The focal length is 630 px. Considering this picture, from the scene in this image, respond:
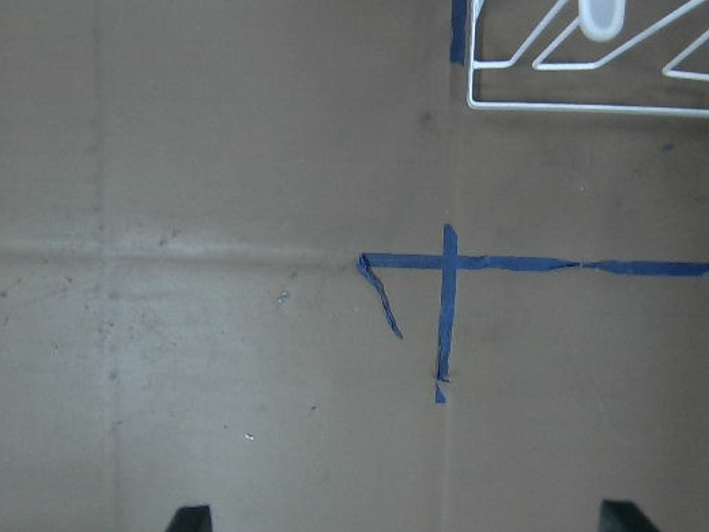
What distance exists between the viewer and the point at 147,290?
18.29 inches

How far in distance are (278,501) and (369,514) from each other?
69mm

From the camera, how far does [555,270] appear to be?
1.452ft

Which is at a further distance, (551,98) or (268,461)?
(268,461)

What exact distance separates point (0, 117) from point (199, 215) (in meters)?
0.162

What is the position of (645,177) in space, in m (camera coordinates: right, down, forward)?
(0.199, -0.060, 0.434)

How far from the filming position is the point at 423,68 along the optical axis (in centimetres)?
43.9

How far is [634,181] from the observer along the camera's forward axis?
434 millimetres

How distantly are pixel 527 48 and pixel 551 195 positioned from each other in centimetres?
10.0

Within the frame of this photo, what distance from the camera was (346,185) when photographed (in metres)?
0.448

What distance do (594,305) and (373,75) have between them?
0.727 ft

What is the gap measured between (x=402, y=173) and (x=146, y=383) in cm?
24.4

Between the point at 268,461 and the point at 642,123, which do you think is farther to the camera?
the point at 268,461

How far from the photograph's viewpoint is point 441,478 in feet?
1.506

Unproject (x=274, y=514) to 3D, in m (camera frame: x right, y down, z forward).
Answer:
(-0.060, 0.188, 0.470)

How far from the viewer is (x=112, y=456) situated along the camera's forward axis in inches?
18.74

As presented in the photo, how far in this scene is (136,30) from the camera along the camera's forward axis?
0.451 metres

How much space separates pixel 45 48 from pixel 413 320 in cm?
32.6

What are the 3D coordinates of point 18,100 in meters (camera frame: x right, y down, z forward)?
(-0.242, -0.120, 0.460)

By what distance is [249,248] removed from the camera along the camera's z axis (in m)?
0.457
